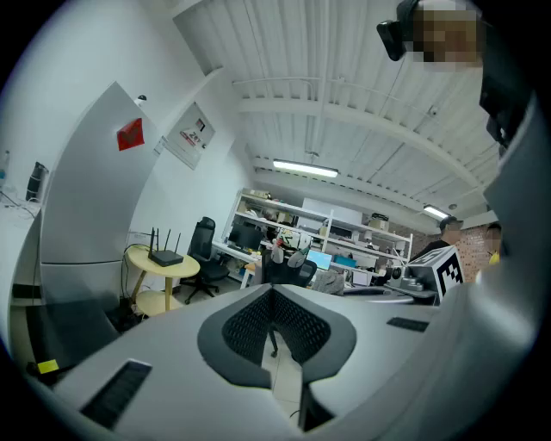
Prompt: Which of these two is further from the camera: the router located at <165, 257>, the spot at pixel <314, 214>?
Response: That would be the spot at pixel <314, 214>.

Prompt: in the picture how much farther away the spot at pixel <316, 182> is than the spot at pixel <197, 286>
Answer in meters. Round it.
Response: Close to 1.6 metres.

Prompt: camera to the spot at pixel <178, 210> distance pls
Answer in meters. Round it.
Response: The depth is 1.3 metres.

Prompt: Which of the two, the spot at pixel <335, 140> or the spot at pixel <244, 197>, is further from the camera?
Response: Farther: the spot at pixel <244, 197>

